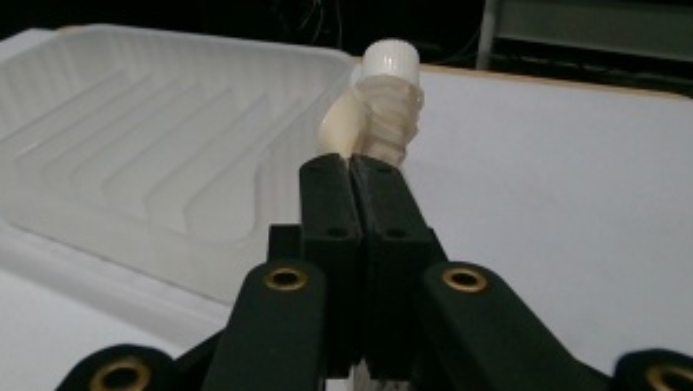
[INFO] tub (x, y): (x=144, y=144)
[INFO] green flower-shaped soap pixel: no green flower-shaped soap visible
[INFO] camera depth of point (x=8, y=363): 0.244 metres
